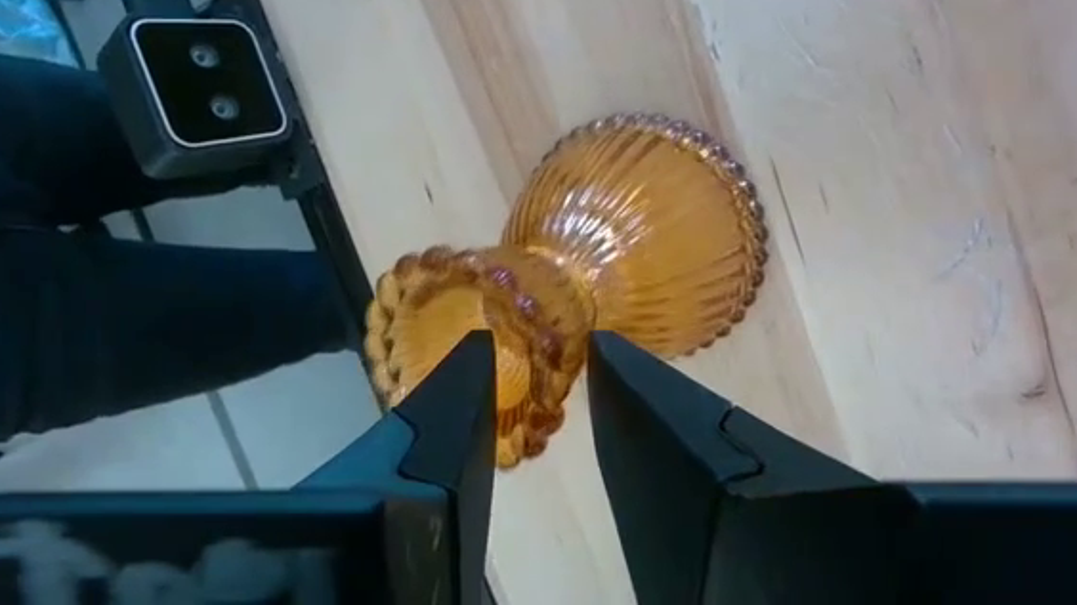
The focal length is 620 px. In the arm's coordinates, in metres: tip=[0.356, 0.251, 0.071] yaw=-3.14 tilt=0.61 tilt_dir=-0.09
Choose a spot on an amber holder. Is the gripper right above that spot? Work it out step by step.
Amber holder: pixel (604, 271)
Going straight down, the gripper lands at: (555, 365)
Error right in the image ≈ -0.007 m (as if seen from straight overhead; perspective puts the point's pixel right of the landing spot)
Error up in the image ≈ 0.007 m
Image right, in the arm's axes = (cos(yaw), sin(yaw)) = (cos(-3.14), sin(-3.14)) = (-1.000, -0.002)
Image up, in the arm's axes = (-sin(yaw), cos(yaw)) = (0.002, -1.000)
Move = error right × image right + error up × image up = -0.007 × (-1.000, -0.002) + 0.007 × (0.002, -1.000) = (0.007, -0.007) m
New position = tip + move = (0.356, 0.251) + (0.007, -0.007) = (0.363, 0.244) m
Distance to move = √(0.007² + (-0.007)²) = 0.010 m
Lined up (within 0.02 m)? 0.010 < 0.02, so yes
